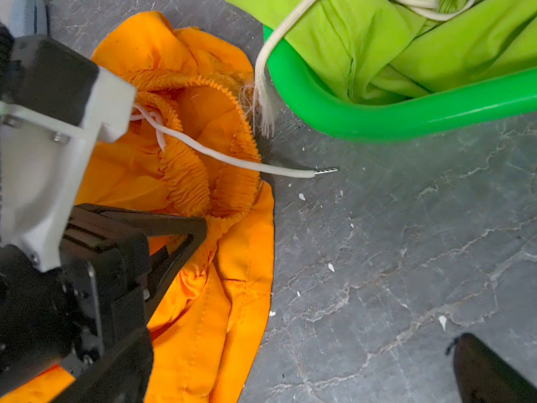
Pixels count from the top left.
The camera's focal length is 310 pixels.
Which gripper-frame move puts the fingers right at the green basket at (501, 95) in millimetres? No need to be exact. Use a full sentence. -> My fingers reach the green basket at (501, 95) once I move 81 millimetres to the right, 57 millimetres up and 60 millimetres forward.
Tell me whether the hand should shift up or down, as the wrist camera sees it, to point at the lime green shorts at (453, 14). Use a full sentence. -> For pointing at the lime green shorts at (453, 14), the required shift in the wrist image is up.
side-to-side offset of the orange shorts at (206, 275) from fingertips
Answer in millimetres. No need to be exact. Use a full sentence. -> For the fingers to line up with the orange shorts at (206, 275), the hand should shift 74 millimetres to the left.
Must the jaws be moved left so they line up with the lime green shorts at (453, 14)? -> no
Project the fingertip-to-lime green shorts at (453, 14) vector onto the approach axis: how long is it in millimetres? No need to be exact. Use a full sentence. -> Ignoring sideways offset, the lime green shorts at (453, 14) are ahead of the fingertips along the gripper's axis by 155 millimetres.
